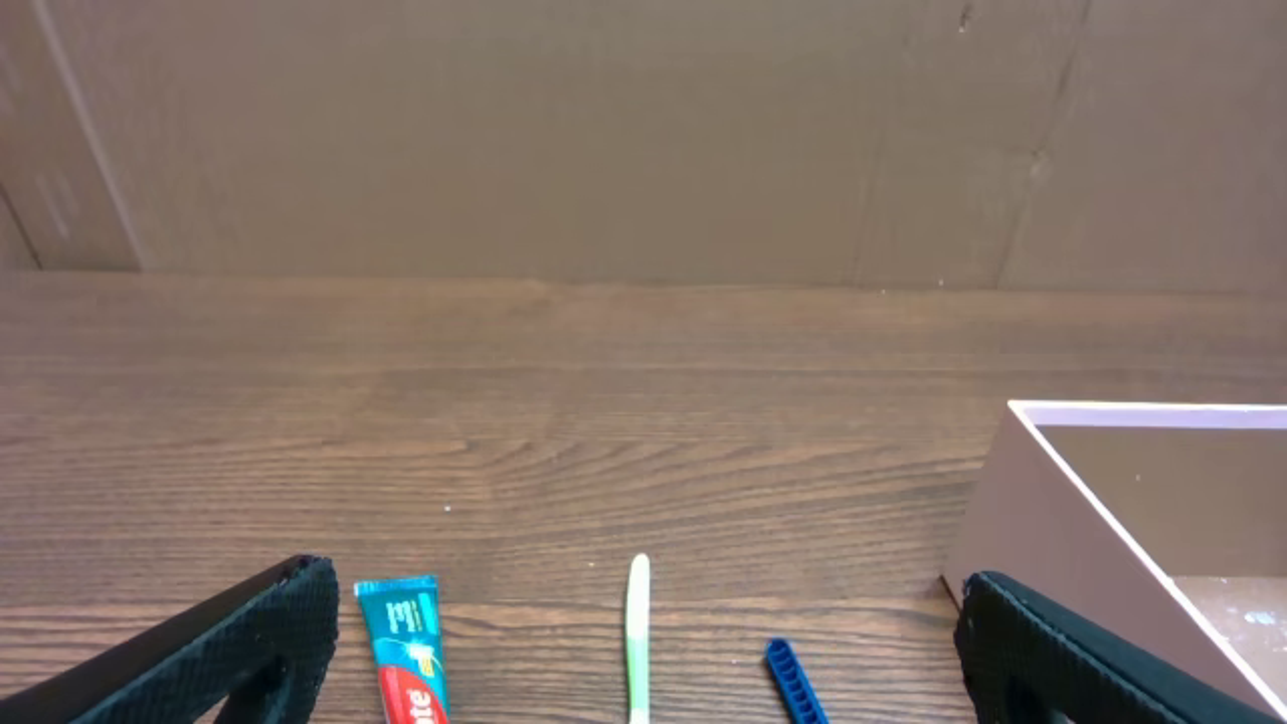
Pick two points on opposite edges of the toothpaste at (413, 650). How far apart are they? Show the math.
Actual size ~ 2.4 cm
Edges: (375, 655), (439, 648)
Size in the image = sqrt((439 - 375)**2 + (655 - 648)**2) = 64 px
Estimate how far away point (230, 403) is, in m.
0.42
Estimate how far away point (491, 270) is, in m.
0.60
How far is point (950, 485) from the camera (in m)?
0.38
